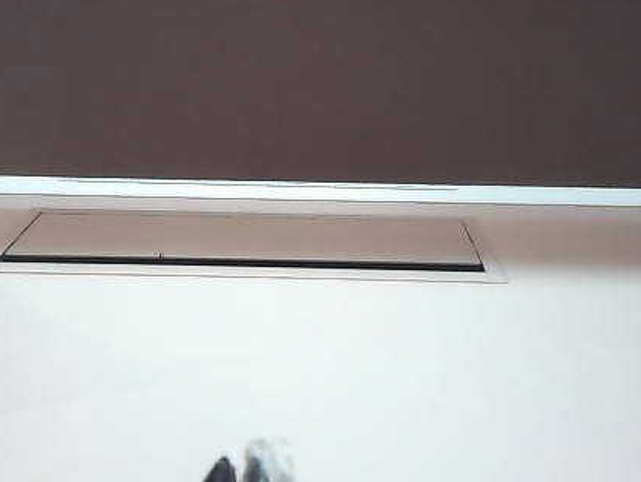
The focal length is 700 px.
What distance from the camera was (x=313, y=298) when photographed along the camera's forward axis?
1.617 feet

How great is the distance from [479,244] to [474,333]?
5.33 inches

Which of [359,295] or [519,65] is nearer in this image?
[359,295]

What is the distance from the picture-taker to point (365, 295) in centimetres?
50.0

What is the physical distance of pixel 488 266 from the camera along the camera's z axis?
0.543 m

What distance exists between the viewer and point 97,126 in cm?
60.7

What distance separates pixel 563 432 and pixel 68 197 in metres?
0.465

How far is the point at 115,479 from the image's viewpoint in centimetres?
33.7

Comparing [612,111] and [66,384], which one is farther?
[612,111]

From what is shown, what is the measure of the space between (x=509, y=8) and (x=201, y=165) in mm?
296

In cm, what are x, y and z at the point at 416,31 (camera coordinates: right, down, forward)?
(8.0, -17.4, 57.4)

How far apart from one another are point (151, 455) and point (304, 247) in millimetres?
243

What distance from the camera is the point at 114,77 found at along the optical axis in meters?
0.587

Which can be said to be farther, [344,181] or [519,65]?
[344,181]

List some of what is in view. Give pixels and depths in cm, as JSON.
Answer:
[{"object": "grey partition", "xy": [345, 2], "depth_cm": 56.2}, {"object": "flat rectangular cover", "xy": [246, 241], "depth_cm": 56.7}]

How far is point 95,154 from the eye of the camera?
2.032ft

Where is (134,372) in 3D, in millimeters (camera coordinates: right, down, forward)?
(-109, 76, 411)

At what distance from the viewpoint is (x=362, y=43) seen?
578mm
